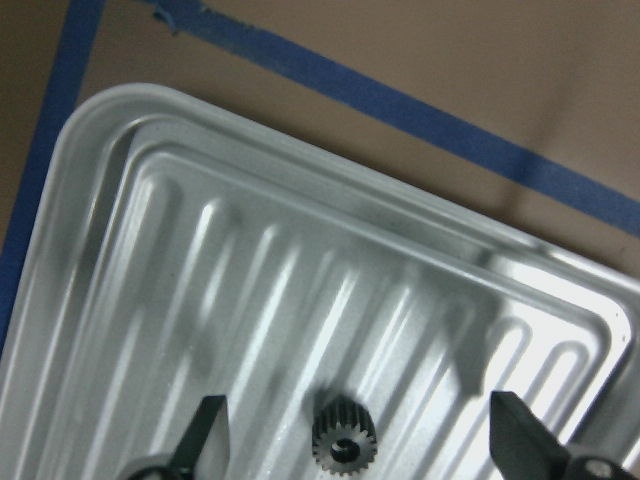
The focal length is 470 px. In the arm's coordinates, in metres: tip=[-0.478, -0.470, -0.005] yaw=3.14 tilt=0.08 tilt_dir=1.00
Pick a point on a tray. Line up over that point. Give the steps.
Tray: pixel (111, 129)
Spot straight below the gripper: (356, 407)
Gap right in the picture ≈ -0.073 m
Gap up in the picture ≈ 0.095 m
Picture right, in the arm's axes = (cos(yaw), sin(yaw)) = (cos(3.14), sin(3.14)) = (-1.000, 0.002)
Picture up, in the arm's axes = (-sin(yaw), cos(yaw)) = (-0.002, -1.000)
Move = gap right × picture right + gap up × picture up = -0.073 × (-1.000, 0.002) + 0.095 × (-0.002, -1.000) = (0.073, -0.095) m
Goal = tip + move = (-0.478, -0.470) + (0.073, -0.095) = (-0.405, -0.565) m
Length of the move = √(0.073² + (-0.095)²) = 0.120 m
Lined up already (within 0.02 m)? 0.120 ≥ 0.02, so no
